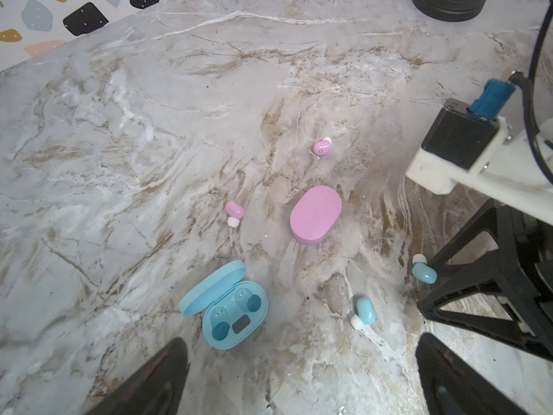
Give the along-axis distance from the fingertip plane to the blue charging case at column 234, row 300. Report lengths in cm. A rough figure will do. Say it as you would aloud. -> Nine centimetres.
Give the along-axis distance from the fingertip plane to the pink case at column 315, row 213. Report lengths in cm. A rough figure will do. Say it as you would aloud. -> Fourteen centimetres.
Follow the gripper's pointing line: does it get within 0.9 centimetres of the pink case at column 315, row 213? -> No.
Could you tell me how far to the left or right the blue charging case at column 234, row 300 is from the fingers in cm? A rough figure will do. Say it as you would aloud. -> Left six centimetres.
